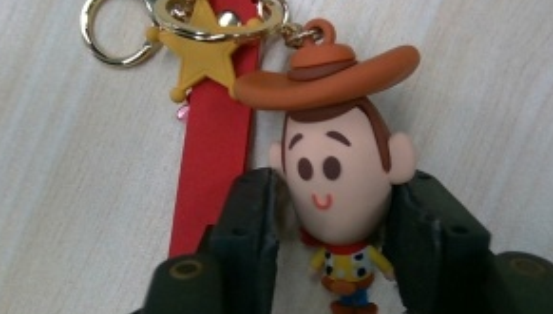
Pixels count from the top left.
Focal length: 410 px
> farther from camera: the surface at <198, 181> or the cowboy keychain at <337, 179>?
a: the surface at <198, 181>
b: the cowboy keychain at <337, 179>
a: the surface at <198, 181>
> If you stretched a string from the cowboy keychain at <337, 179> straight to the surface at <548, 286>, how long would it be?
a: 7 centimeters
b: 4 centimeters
b: 4 centimeters
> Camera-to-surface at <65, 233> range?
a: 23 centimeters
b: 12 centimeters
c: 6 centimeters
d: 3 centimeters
b: 12 centimeters
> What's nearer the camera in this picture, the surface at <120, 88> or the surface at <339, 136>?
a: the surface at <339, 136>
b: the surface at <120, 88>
a: the surface at <339, 136>
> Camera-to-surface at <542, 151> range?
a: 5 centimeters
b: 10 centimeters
b: 10 centimeters
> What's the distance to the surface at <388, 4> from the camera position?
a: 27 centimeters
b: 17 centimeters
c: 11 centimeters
c: 11 centimeters
